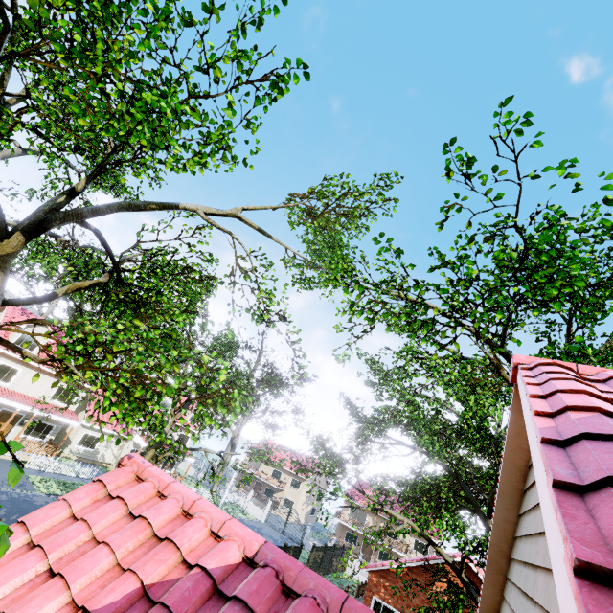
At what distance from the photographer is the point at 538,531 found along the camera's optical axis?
2.76 m

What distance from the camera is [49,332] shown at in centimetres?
457

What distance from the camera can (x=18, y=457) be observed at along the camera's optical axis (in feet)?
74.5

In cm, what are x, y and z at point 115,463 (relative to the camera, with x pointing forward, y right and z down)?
(3130, -1951, 1599)

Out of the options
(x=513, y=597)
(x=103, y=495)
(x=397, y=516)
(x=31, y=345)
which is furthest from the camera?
(x=31, y=345)

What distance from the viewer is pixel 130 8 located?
3379mm

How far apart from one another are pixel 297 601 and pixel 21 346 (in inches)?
1200

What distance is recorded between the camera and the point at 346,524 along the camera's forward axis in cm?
4259

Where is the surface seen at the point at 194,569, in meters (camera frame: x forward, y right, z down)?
(3.21, -1.17, 2.76)

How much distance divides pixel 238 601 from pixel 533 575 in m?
2.74

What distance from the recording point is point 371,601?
1850 cm

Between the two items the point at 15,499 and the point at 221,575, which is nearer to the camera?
the point at 221,575

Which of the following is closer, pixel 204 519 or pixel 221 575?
pixel 221 575

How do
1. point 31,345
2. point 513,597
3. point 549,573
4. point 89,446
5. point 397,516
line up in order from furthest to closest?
point 89,446 > point 31,345 > point 397,516 > point 513,597 > point 549,573

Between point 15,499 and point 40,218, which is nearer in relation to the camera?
point 40,218

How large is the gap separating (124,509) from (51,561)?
2.59 feet

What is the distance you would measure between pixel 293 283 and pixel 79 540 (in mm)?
19493

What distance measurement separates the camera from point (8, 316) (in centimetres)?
2467

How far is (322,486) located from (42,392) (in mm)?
47569

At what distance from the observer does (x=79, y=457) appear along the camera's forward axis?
29047mm

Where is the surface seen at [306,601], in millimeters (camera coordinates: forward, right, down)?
(2930, 5, 2824)

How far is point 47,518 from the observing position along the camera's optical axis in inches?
148

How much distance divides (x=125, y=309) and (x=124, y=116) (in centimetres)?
582
